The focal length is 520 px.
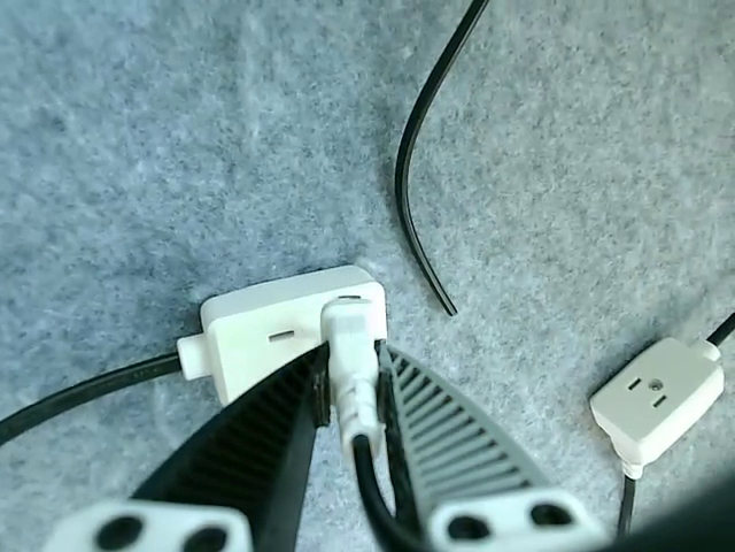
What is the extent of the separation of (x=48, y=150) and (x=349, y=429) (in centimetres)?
9.2

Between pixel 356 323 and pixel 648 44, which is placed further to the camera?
pixel 648 44

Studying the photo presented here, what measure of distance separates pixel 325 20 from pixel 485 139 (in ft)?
0.202

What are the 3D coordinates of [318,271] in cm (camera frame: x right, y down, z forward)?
(-1.5, -0.1, 15.6)

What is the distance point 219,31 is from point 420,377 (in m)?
0.094

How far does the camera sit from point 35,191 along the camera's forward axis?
0.395ft

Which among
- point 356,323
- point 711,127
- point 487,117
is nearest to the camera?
point 356,323

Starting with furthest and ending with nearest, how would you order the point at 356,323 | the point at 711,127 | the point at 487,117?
1. the point at 711,127
2. the point at 487,117
3. the point at 356,323

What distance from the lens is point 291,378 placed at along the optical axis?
11.4cm

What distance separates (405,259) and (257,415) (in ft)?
0.268

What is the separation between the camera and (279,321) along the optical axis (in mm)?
136

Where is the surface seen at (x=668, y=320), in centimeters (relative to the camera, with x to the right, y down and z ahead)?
(13.6, 2.0, 23.6)

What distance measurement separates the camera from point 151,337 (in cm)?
14.3

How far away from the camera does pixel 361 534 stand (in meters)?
0.203

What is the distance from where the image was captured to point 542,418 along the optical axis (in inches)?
8.80

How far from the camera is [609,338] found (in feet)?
0.733

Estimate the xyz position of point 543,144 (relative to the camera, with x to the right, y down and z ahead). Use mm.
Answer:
(59, -44, 175)

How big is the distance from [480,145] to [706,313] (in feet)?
0.525

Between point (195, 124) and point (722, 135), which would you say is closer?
point (195, 124)

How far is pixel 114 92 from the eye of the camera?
120mm

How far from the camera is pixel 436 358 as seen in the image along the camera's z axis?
0.617 ft

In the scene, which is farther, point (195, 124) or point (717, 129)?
point (717, 129)
